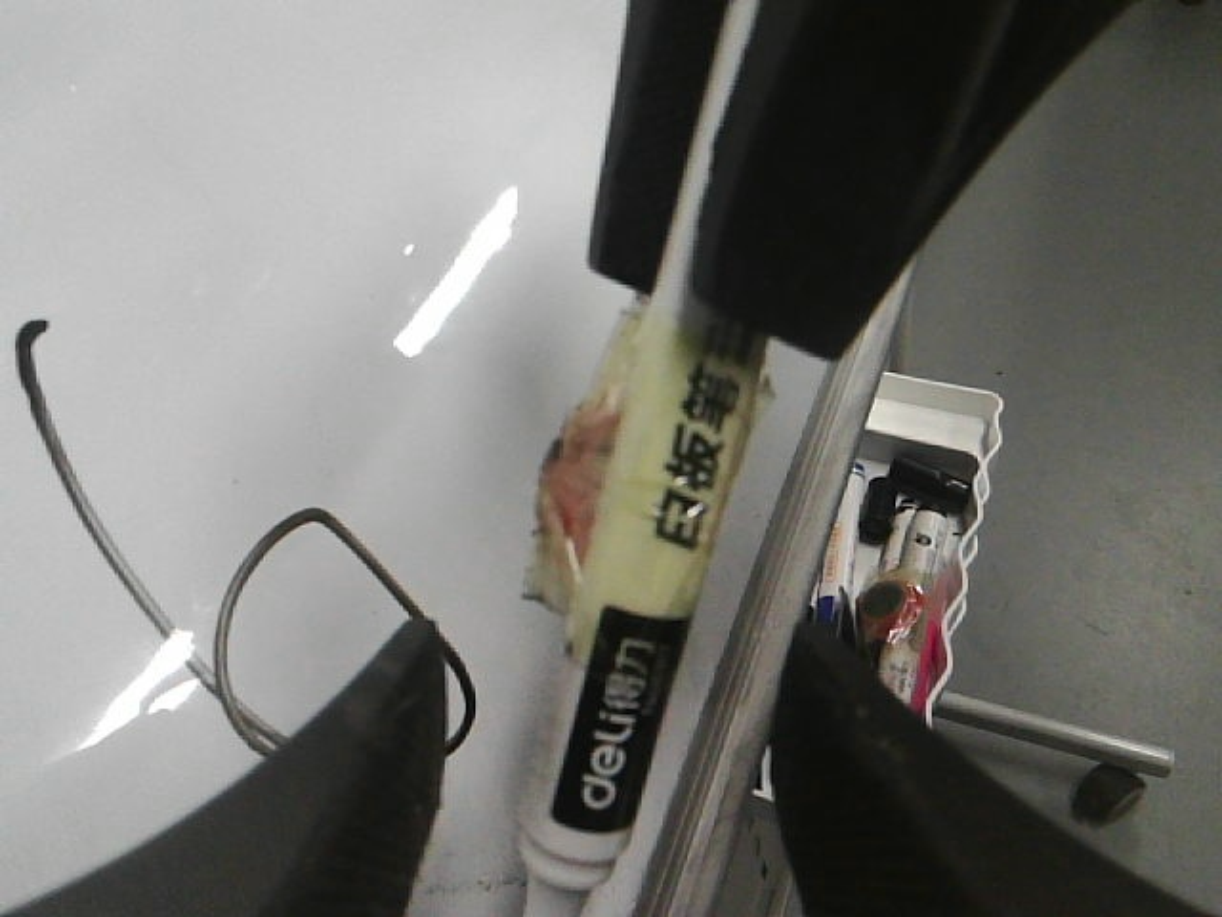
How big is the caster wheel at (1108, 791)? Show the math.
Actual span ≈ 7.1 cm
Edge pixels: (1092, 826), (1121, 766)
Apparent span = √((1121 - 1092)² + (826 - 766)²) = 67 px
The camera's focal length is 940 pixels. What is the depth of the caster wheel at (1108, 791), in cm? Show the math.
Depth = focal length × actual span / apparent span = 940 × 7.1 / 67 = 99.6 cm
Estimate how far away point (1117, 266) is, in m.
1.520
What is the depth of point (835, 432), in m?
0.288
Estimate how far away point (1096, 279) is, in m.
1.512
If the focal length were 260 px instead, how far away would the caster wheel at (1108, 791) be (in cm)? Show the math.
Depth = focal length × actual span / apparent span = 260 × 7.1 / 67 = 27.6 cm
